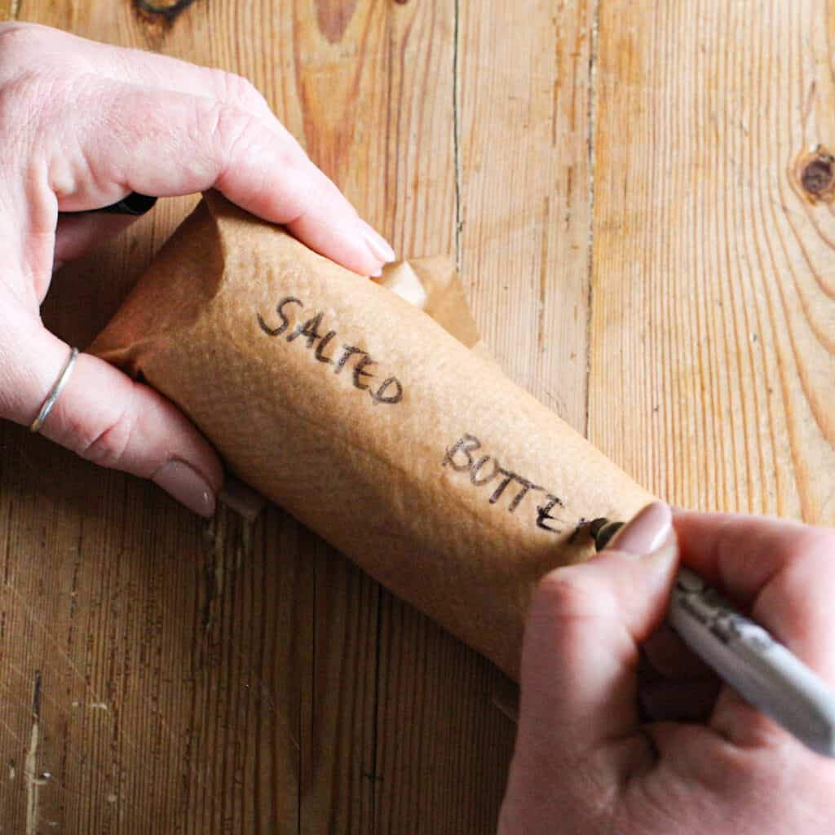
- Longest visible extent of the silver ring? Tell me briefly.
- Around 2.0 centimetres long.
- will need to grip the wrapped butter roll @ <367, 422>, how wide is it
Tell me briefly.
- I'd put it at 5.1 centimetres.
